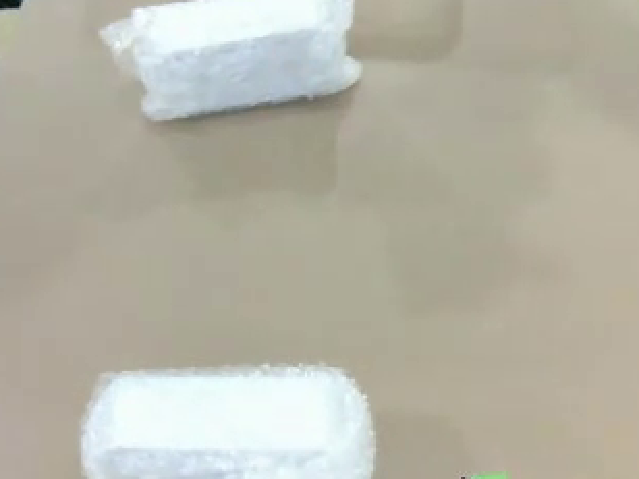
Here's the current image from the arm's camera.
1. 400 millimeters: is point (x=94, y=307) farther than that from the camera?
Yes
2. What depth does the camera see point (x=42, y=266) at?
52.0 centimeters
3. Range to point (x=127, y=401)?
38.4 centimeters
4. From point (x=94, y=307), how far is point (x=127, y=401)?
13.6 centimeters
